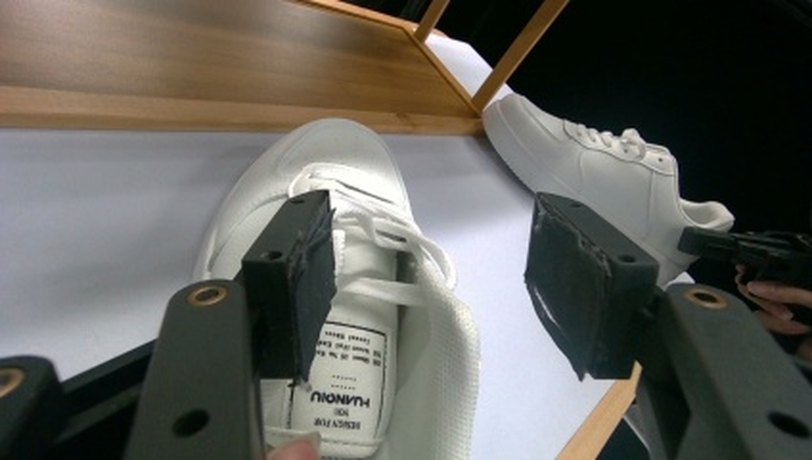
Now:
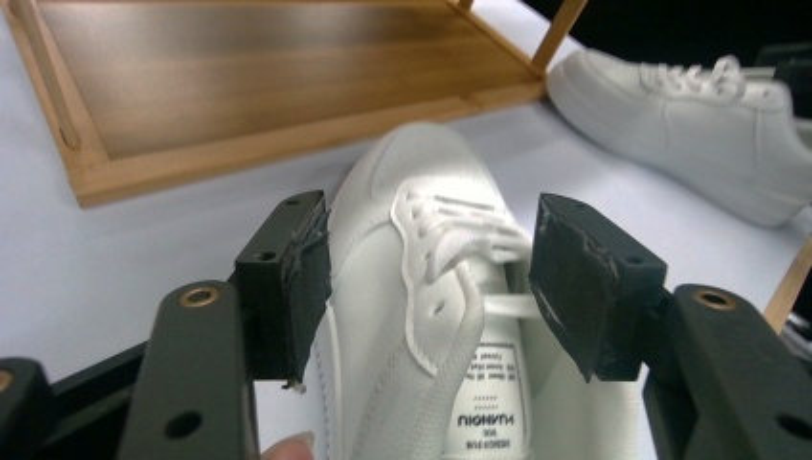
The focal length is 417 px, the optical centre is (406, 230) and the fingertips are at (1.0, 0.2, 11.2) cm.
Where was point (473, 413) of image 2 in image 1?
[328, 390]
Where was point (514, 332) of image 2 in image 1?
[390, 319]
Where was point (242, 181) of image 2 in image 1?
[148, 140]
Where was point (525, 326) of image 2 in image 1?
[405, 315]
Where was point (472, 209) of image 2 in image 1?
[370, 198]
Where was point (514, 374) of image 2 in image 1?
[379, 361]
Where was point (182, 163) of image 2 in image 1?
[82, 107]
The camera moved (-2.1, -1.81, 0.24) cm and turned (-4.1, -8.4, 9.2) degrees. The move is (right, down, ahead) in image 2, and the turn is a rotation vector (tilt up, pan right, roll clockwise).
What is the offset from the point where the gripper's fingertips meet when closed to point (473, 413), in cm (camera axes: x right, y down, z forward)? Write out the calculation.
Match in image 1: (328, 390)
Lens distortion: small
Corrected for the turn = (328, 390) rotated by (4.1, 8.4, -9.2) degrees = (414, 360)
Parallax in x = 414 - 473 = -59 px
Pixels from centre = 414 - 406 = 8 px
Depth = (focal length * move right - pixels from centre * move ahead) / parallax = (417 * (-2.1) - 8 * 0.24) / (-59) = (-875.7 - 1.92) / (-59) = -877.62 / (-59) = 14.9 cm
Right of the camera = (x - centre x) * depth / focal length = (473 - 406) * 14.9 / 417 = 2.4 cm
Down from the camera = (y - centre y) * depth / focal length = (413 - 230) * 14.9 / 417 = 6.5 cm
Offset = (right, down, depth) - fingertips = (2.4, 6.5, 14.9) - (1.0, 0.2, 11.2) = (1.4, 6.3, 3.7) cm
Between the fingers? no
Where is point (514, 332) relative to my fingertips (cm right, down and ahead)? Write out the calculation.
Match in image 1: (390, 319)
Lens distortion: small
Corrected for the turn = (390, 319) rotated by (4.1, 8.4, -9.2) degrees = (463, 285)
Parallax in x = 463 - 514 = -51 px
Pixels from centre = 463 - 406 = 57 px
Depth = (focal length * move right - pixels from centre * move ahead) / parallax = (417 * (-2.1) - 57 * 0.24) / (-51) = (-875.7 - 13.68) / (-51) = -889.38 / (-51) = 17.4 cm
Right of the camera = (x - centre x) * depth / focal length = (514 - 406) * 17.4 / 417 = 4.5 cm
Down from the camera = (y - centre y) * depth / focal length = (332 - 230) * 17.4 / 417 = 4.3 cm
Offset = (right, down, depth) - fingertips = (4.5, 4.3, 17.4) - (1.0, 0.2, 11.2) = (3.5, 4.1, 6.2) cm
Between the fingers? no
